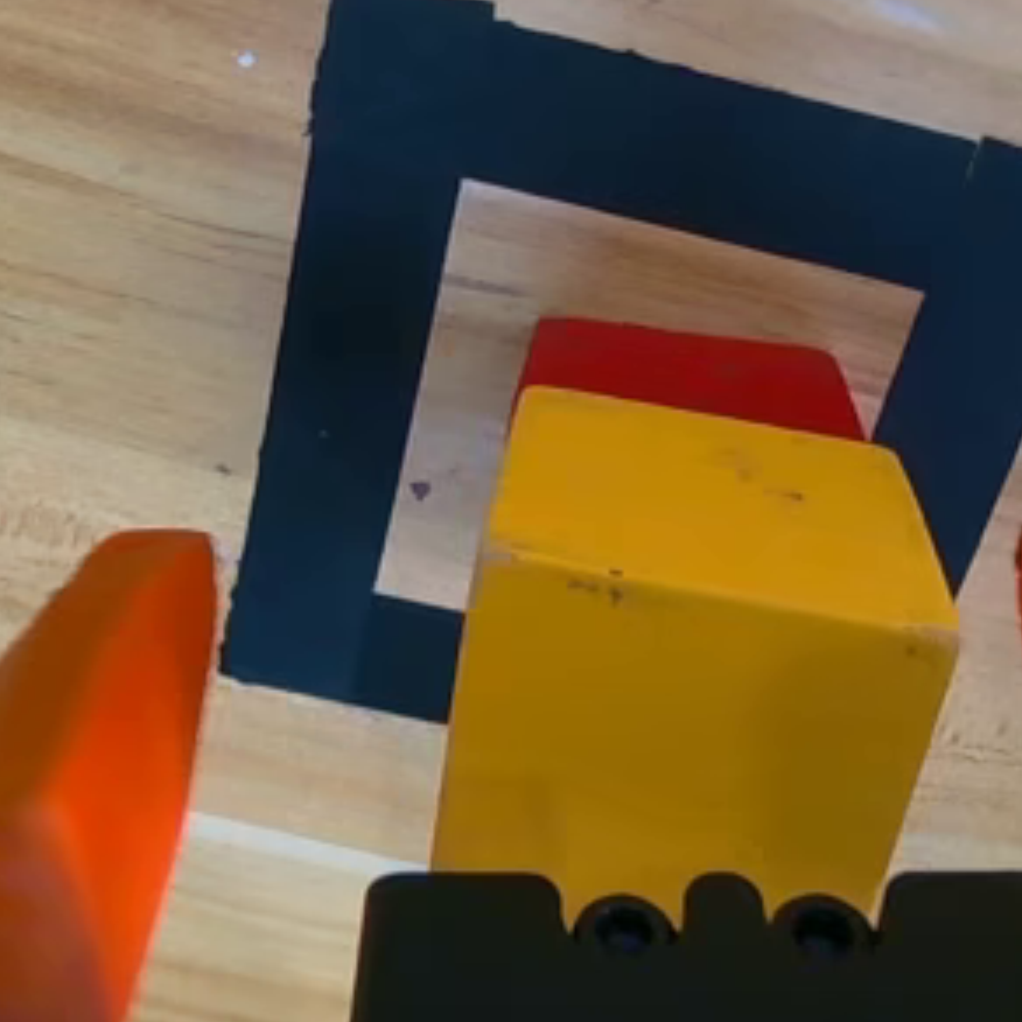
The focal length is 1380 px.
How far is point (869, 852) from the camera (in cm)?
11.7
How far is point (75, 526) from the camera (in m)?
0.201
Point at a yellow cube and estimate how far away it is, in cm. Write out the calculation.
Location: (712, 624)
Endpoints: (468, 634), (936, 718)
Size in the image = √((936 − 468)² + (718 − 634)²) = 475 px
Real size ≈ 3.9 cm
Depth = focal length × real size / size in the image = 1380 × 3.9 / 475 = 11.3 cm
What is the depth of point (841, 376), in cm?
18.5
